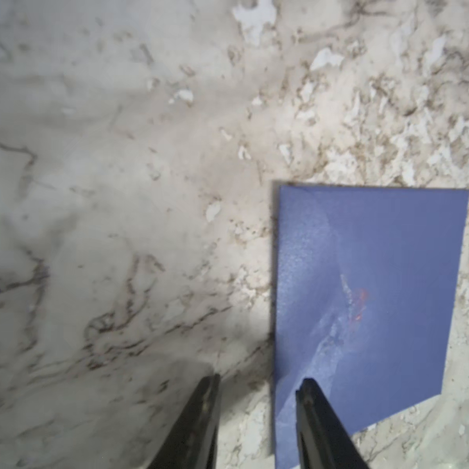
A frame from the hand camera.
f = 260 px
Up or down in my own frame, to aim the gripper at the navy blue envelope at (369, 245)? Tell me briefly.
Shift up.

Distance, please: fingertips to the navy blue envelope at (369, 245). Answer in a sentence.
The gap from the gripper tips to the navy blue envelope at (369, 245) is around 7.1 centimetres.

